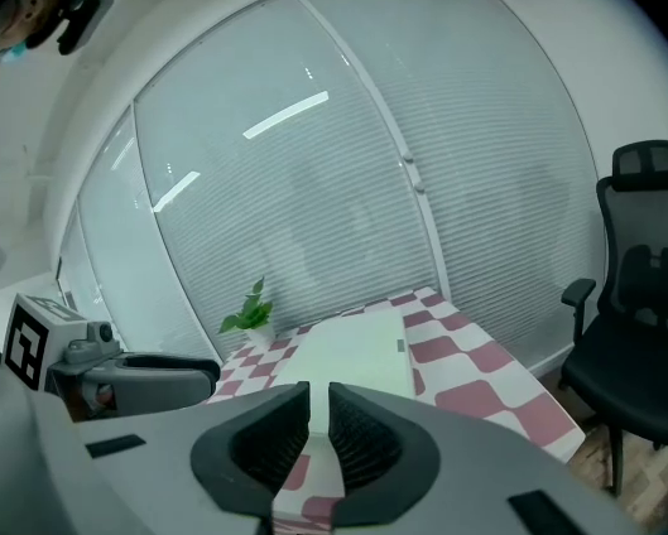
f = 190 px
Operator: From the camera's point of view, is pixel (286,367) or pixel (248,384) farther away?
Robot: pixel (248,384)
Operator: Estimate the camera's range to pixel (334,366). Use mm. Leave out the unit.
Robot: 310
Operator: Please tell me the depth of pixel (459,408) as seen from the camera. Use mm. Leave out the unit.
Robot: 198
